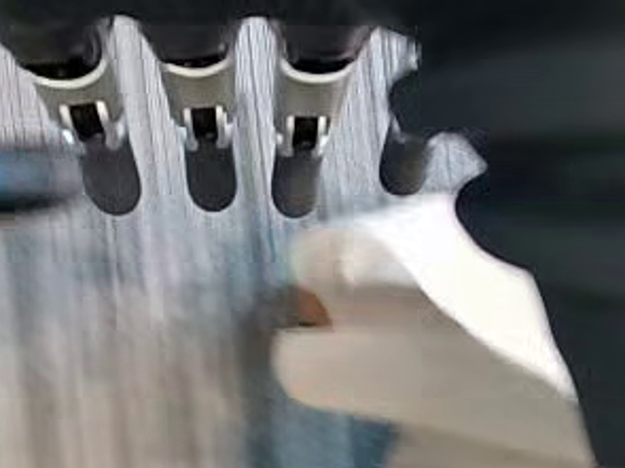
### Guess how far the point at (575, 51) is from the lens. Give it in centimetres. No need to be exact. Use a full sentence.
In camera coordinates, the point at (575, 51) has a depth of 6 centimetres.

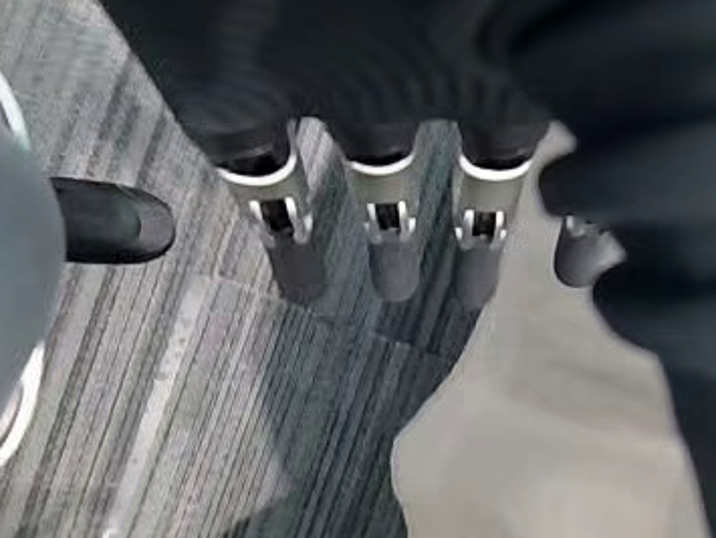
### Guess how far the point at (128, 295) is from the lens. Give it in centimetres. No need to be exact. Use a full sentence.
In camera coordinates, the point at (128, 295) has a depth of 54 centimetres.

